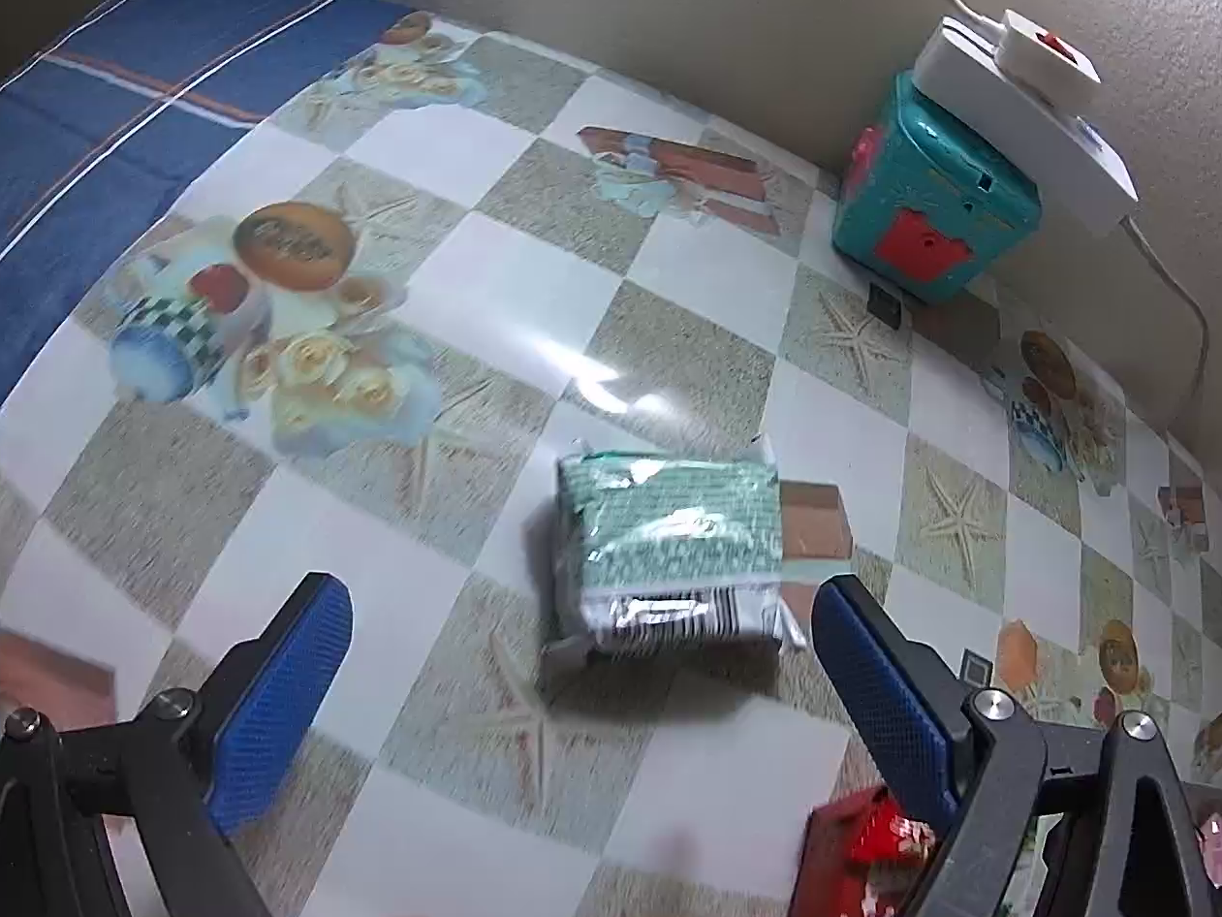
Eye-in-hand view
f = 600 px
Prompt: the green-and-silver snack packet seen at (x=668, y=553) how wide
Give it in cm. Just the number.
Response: 6

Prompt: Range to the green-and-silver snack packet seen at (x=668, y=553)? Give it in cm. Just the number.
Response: 15

